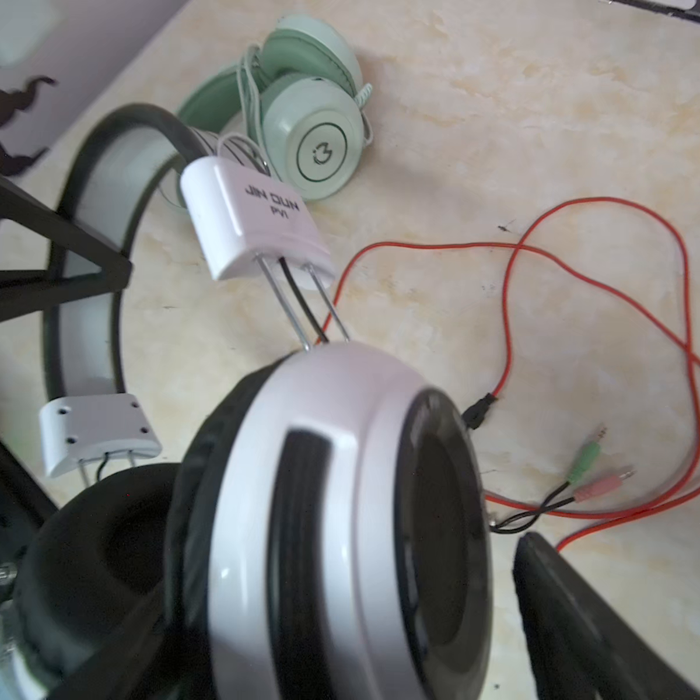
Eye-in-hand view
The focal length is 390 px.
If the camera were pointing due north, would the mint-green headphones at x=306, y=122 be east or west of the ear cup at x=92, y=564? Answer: east
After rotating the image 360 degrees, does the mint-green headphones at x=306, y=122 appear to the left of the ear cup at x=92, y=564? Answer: no
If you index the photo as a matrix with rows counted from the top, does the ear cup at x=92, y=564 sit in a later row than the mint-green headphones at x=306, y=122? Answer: yes
